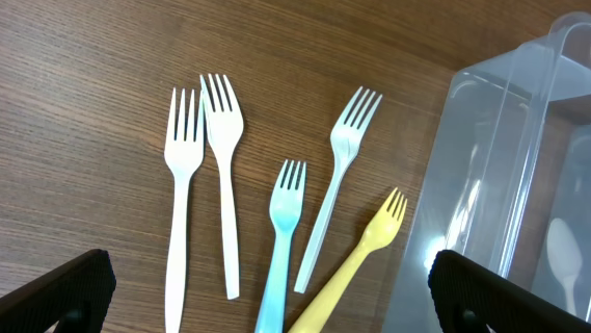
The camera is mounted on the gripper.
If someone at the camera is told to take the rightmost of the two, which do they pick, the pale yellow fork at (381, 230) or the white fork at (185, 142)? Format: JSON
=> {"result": "the pale yellow fork"}
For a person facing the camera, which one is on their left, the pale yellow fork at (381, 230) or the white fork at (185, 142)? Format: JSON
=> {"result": "the pale yellow fork"}
